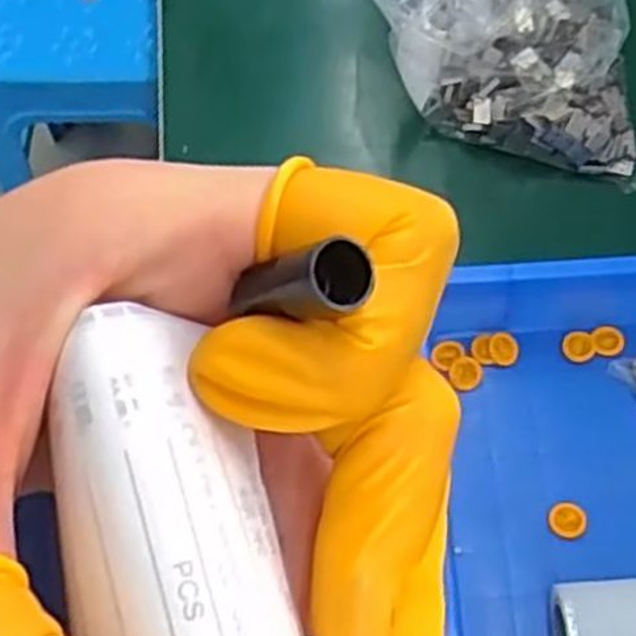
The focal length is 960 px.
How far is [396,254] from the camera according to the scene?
122 mm

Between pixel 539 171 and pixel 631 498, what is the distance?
23.7 cm

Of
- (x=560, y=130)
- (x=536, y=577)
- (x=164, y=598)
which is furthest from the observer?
(x=560, y=130)

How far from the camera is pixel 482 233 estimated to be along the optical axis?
0.690 m

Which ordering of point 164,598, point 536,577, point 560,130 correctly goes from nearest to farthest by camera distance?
point 164,598 → point 536,577 → point 560,130

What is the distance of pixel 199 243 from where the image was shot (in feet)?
0.410

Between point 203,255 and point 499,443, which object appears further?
point 499,443

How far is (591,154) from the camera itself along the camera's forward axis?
0.636 meters

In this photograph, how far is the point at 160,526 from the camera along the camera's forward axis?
4.70 inches

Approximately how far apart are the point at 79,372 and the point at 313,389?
0.096ft

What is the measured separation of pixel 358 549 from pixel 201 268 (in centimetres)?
4.2

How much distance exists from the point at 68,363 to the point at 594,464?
47.4 cm

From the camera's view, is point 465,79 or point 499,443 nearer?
point 499,443

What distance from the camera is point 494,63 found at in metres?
0.650

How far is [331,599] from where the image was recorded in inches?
4.96

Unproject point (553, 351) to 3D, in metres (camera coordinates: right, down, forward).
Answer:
(0.146, 0.021, 0.589)

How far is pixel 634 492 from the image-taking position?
54.1 cm

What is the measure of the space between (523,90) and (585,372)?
19.5 centimetres

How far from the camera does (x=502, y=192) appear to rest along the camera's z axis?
67.3 centimetres

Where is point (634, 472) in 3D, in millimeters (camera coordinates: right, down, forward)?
(181, 89, 546)

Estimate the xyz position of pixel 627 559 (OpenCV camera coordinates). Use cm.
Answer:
(17.0, 13.3, 52.7)

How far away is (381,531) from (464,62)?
57.1cm

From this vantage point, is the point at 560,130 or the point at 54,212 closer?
the point at 54,212
